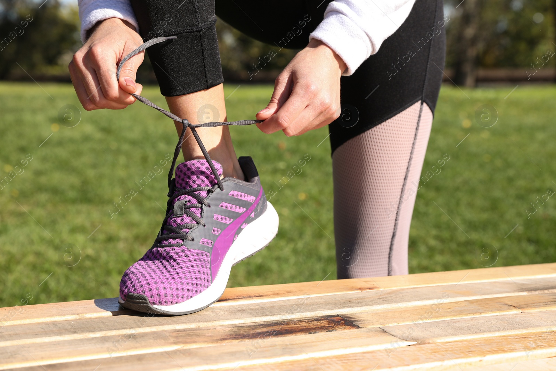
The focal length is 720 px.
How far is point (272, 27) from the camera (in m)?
1.05
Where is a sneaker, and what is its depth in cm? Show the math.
Position in the image: (200, 239)
Edge pixels: (143, 311), (255, 168)
Size in pixels = √((255 − 143)² + (311 − 168)²) = 182 px
True size ≈ 22.3 cm
Depth = focal length × true size / size in pixels = 720 × 22.3 / 182 = 88.2 cm
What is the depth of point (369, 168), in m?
1.01
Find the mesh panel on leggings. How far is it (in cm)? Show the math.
Position in the image: (377, 193)
Edge pixels: (357, 277), (413, 105)
Size in pixels = √((413 − 357)² + (277 − 105)²) = 181 px
True size ≈ 25.8 cm
Depth = focal length × true size / size in pixels = 720 × 25.8 / 181 = 102.6 cm
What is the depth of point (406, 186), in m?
1.04
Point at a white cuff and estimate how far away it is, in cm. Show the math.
Position in the image: (343, 40)
Edge pixels: (324, 19), (364, 61)
Size in pixels = √((364 − 324)² + (61 − 19)²) = 58 px
True size ≈ 6.9 cm
Depth = focal length × true size / size in pixels = 720 × 6.9 / 58 = 85.7 cm
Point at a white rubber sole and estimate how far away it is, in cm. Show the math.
Position in the image: (233, 257)
Edge pixels: (162, 313), (277, 215)
Size in pixels = √((277 − 162)² + (313 − 215)²) = 151 px
True size ≈ 19.6 cm
Depth = focal length × true size / size in pixels = 720 × 19.6 / 151 = 93.5 cm
